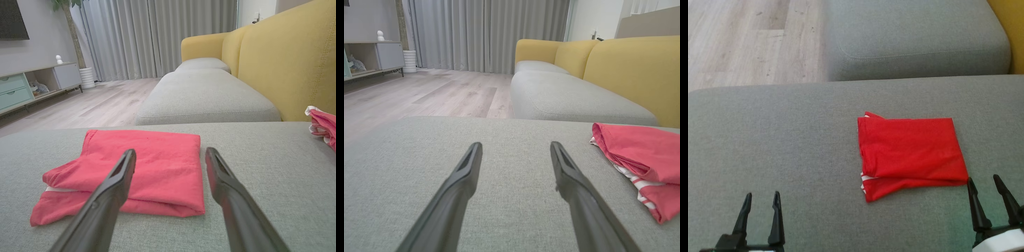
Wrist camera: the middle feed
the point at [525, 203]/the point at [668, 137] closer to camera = the point at [525, 203]
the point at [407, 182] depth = 9 inches
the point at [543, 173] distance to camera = 10 inches
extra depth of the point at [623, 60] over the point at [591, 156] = 30 inches
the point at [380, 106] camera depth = 58 inches
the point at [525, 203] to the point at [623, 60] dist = 47 inches
